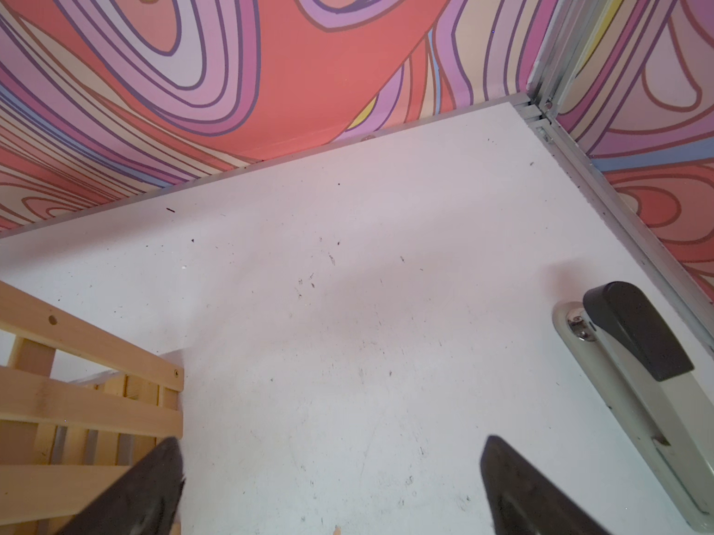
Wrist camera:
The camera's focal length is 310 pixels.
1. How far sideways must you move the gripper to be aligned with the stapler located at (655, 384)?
8.3 in right.
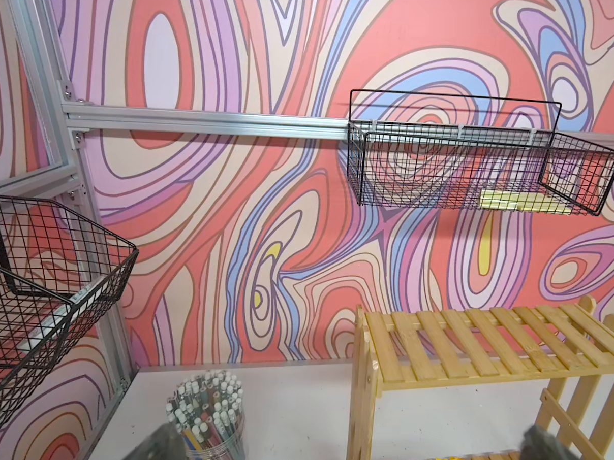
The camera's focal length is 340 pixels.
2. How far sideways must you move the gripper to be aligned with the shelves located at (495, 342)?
6.2 in right.
